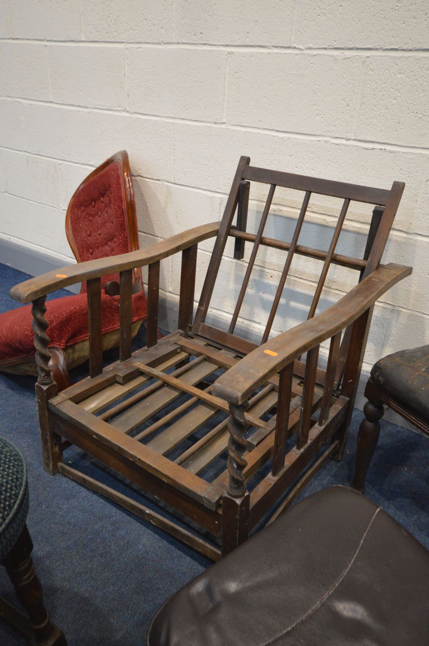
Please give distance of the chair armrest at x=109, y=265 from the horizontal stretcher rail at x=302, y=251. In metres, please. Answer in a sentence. The straight-line distance between the chair armrest at x=109, y=265 and the horizontal stretcher rail at x=302, y=251 is 0.61 m.
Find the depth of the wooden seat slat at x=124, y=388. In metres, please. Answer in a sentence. Looking through the camera, the wooden seat slat at x=124, y=388 is about 2.15 m away.
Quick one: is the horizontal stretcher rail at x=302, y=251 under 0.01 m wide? No.
